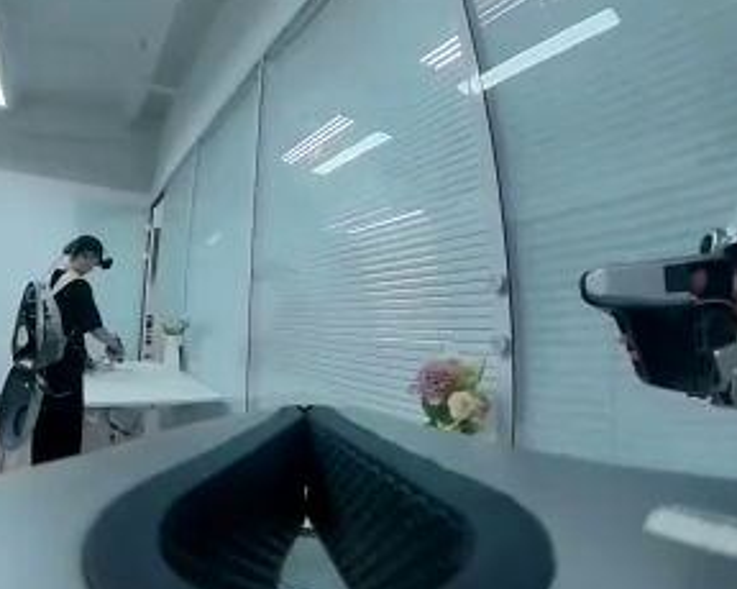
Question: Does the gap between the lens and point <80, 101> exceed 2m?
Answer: Yes.

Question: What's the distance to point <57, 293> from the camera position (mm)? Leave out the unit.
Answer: 1664

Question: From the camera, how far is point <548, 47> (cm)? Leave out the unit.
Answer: 60.4

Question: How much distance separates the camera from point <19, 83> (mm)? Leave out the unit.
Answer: 2708

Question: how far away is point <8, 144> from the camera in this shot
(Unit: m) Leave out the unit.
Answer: 2.940

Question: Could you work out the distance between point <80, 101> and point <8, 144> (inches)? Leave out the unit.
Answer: 38.6

